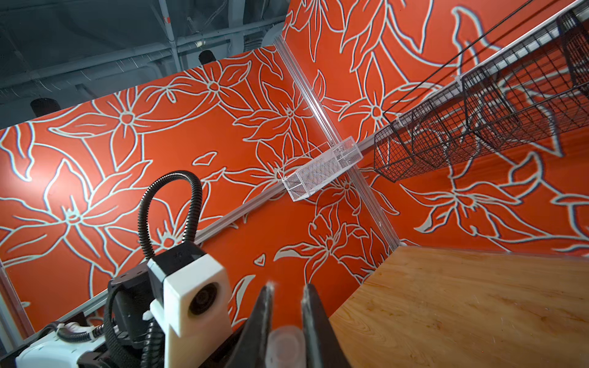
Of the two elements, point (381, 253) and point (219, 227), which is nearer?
point (219, 227)

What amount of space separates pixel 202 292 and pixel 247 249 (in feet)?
1.895

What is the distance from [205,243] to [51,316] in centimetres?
37.5

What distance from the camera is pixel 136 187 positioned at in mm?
621

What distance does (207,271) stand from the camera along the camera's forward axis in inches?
4.93

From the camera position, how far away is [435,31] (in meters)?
0.450

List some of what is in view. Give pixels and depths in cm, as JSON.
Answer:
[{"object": "small translucent plastic cap", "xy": [284, 346], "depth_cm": 6.7}]

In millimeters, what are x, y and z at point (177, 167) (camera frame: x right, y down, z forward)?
(-357, -33, 668)

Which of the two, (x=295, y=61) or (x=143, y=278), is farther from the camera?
(x=295, y=61)

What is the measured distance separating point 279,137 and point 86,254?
0.660 m

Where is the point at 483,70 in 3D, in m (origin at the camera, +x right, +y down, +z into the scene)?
(0.373, -0.190, 0.391)

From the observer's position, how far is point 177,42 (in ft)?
7.217

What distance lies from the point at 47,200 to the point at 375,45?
97.4cm

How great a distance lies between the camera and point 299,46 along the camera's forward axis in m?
0.828

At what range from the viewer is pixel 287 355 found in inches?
2.39

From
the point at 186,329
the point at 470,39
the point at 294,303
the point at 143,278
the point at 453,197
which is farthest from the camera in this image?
the point at 453,197

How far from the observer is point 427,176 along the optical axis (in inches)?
24.28

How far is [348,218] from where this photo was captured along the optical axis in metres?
0.820
